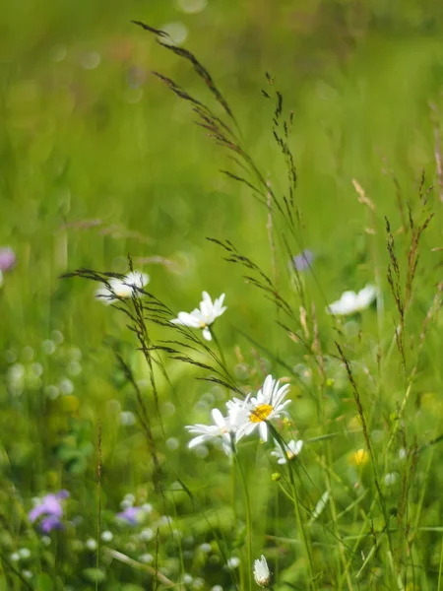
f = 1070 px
How far is point (73, 450) from me, looking through this camera (inches)?
approximately 30.6 inches

How far is point (3, 387) from me, looking through this camera (inches)?
approximately 36.7 inches

How far is the purple wildflower at (49, 511) from me, looking through this camera (inches)?
approximately 28.4 inches

How far is point (146, 478) from me, looking through this camera (inches)?
approximately 32.2 inches

How far is point (353, 1) from me, looking through this camera (inches)?
approximately 34.4 inches

